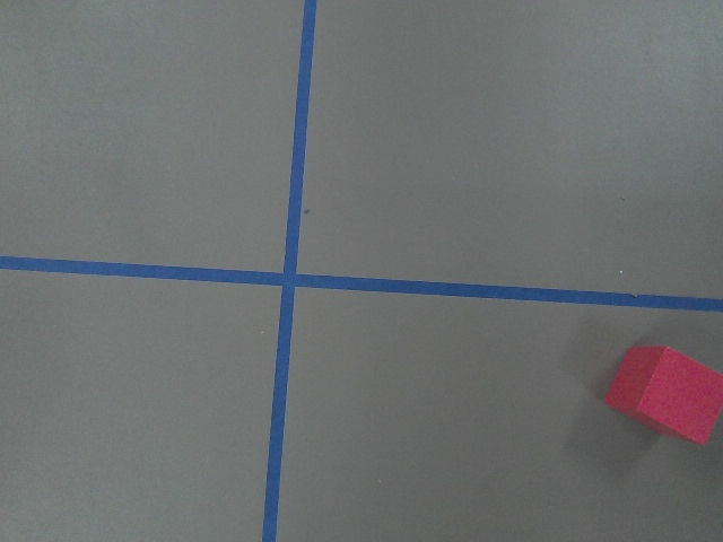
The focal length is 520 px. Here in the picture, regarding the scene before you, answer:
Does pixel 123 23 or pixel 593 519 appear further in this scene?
pixel 123 23

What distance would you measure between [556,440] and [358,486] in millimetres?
152

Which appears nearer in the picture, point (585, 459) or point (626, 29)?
point (585, 459)

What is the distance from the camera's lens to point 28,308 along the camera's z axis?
1.322 feet

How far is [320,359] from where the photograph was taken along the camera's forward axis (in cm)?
40.0

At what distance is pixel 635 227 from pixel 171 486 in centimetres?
40.7

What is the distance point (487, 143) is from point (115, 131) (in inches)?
11.64

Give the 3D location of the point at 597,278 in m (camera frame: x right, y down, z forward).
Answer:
(0.183, 0.004, 0.407)

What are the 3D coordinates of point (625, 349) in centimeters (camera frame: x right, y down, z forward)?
(20.2, 5.8, 40.1)

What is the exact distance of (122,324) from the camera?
40.2 cm

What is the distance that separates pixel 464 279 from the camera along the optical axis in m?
0.41

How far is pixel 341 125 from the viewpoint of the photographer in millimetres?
417

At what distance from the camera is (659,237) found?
41.0 centimetres

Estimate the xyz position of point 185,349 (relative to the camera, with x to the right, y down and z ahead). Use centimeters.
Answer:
(-13.4, 5.8, 40.0)

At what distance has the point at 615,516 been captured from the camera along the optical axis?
1.277 ft

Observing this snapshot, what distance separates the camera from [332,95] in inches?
16.53

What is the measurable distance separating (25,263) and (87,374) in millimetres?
100

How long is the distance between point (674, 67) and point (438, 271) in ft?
0.84

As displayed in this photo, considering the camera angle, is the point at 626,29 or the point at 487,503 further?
the point at 626,29

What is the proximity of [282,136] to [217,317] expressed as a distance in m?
0.15

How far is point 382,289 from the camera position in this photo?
40.5 centimetres
